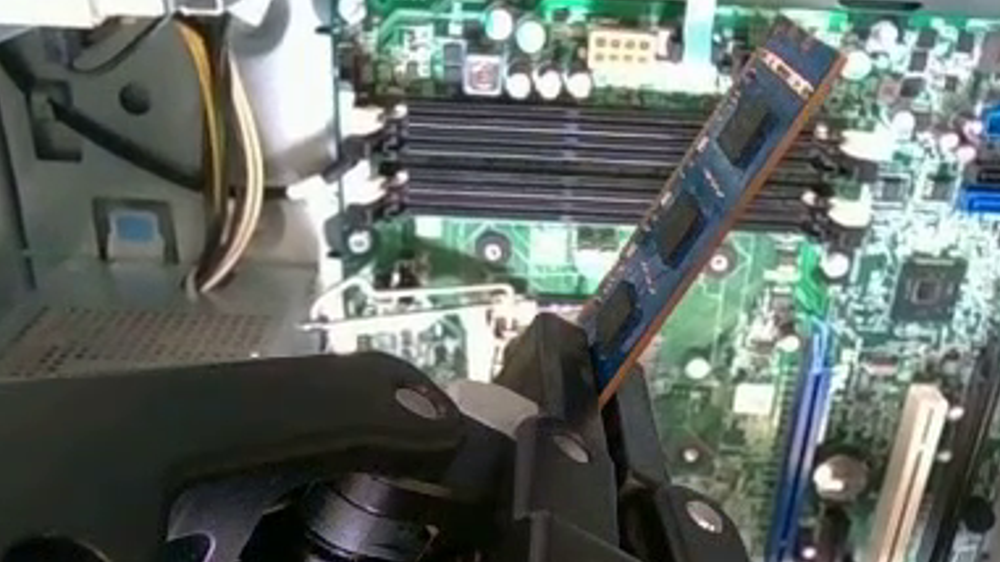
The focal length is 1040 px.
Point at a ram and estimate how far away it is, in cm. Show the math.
Location: (725, 177)
Edge pixels: (591, 357), (817, 37)
Size in pixels = sqrt((817 - 591)^2 + (357 - 37)^2) = 392 px
Real size ≈ 5.2 cm
Depth = focal length * real size / size in pixels = 1040 * 5.2 / 392 = 13.8 cm
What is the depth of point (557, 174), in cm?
32.4
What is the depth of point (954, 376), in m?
0.37
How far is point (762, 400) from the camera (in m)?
0.37
